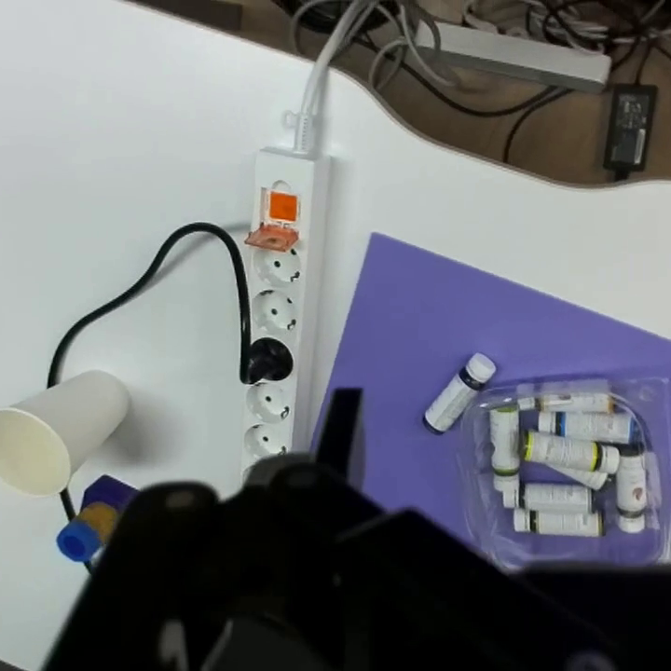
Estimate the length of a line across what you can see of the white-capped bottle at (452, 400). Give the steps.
Physical size ≈ 7.9 cm
Edges: (430, 429), (487, 358)
Size in the image = √((487 − 430)² + (429 − 358)²) = 91 px
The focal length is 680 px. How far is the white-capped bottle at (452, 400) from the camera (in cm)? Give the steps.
Depth = focal length × physical size ÷ size in the image = 680 × 7.9 ÷ 91 = 59.0 cm
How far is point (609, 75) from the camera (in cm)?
115.0
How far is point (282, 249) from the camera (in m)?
0.527
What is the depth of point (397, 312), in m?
0.575
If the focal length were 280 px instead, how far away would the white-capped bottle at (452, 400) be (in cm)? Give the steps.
Depth = focal length × physical size ÷ size in the image = 280 × 7.9 ÷ 91 = 24.3 cm
